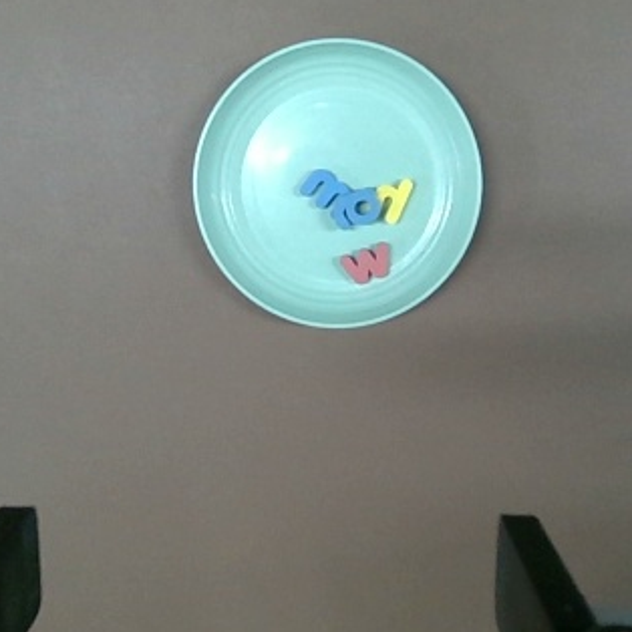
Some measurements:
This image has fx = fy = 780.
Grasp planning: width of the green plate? 19.9 cm.
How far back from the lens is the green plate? 55.4 cm.
